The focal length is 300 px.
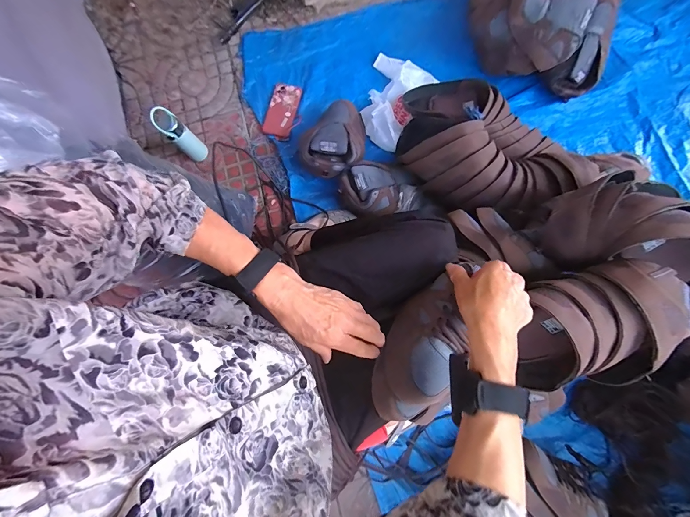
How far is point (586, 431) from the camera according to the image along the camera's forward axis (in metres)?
0.72

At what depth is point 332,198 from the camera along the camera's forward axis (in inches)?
33.25

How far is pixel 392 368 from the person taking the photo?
37.1 centimetres

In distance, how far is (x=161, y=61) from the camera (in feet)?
3.07

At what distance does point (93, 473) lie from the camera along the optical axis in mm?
147

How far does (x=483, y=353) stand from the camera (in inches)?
10.42

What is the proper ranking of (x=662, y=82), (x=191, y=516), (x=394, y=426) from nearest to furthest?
(x=191, y=516), (x=394, y=426), (x=662, y=82)

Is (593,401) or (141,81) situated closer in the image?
(593,401)

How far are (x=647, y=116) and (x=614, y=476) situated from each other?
3.232 ft

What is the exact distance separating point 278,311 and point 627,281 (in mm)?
444

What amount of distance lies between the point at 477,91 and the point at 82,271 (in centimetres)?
90.2

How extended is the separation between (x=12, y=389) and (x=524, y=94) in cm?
114.7

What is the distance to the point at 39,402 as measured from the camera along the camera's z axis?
0.497 ft

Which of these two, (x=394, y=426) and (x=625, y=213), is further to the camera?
(x=394, y=426)

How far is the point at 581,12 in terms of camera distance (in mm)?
720

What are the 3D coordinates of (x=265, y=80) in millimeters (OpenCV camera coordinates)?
(-234, -525, 891)

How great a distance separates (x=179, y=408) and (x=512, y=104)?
1.07 m

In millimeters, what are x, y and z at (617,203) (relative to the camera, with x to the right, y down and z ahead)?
(407, -82, 451)

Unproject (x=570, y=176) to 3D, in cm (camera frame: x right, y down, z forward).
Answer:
(45.8, -16.7, 61.3)

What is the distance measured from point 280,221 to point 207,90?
0.49 m

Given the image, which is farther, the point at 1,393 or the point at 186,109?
the point at 186,109

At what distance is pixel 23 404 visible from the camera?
0.481ft

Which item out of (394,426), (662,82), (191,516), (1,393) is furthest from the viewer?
(662,82)
